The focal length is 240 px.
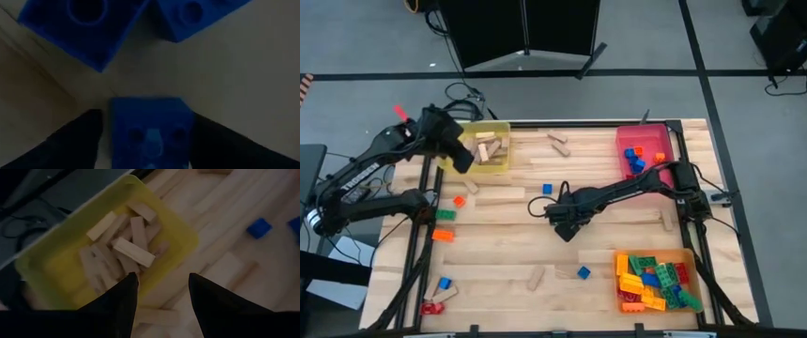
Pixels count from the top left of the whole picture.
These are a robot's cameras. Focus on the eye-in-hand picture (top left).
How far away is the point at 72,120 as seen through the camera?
94 millimetres

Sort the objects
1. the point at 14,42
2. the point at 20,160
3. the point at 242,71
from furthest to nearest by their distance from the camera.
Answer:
the point at 242,71 > the point at 14,42 > the point at 20,160

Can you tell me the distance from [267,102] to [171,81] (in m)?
0.04

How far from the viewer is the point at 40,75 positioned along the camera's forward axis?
0.09 metres

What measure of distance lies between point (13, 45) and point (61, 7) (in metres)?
0.03

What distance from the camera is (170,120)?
0.291 feet

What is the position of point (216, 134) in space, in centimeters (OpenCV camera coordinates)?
(2.2, 1.7, 8.3)

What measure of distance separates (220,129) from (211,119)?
0.065ft

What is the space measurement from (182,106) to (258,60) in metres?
0.04

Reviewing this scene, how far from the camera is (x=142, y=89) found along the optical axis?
0.316ft

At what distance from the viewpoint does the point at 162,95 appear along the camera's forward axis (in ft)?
0.32

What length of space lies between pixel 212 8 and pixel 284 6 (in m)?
0.04

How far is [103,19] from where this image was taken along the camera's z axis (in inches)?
2.60

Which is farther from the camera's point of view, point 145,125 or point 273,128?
point 273,128

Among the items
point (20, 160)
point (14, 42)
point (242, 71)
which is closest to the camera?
point (20, 160)

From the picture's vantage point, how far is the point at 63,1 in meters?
0.06

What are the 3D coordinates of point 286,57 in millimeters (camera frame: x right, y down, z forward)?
(57, -11, 107)

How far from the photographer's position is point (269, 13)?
0.10 meters

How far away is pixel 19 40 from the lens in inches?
3.18

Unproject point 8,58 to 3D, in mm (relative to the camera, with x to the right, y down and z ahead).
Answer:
(-52, -10, 81)

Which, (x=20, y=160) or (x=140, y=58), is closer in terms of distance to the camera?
(x=20, y=160)

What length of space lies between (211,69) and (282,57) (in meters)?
0.03

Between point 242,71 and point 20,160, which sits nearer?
point 20,160
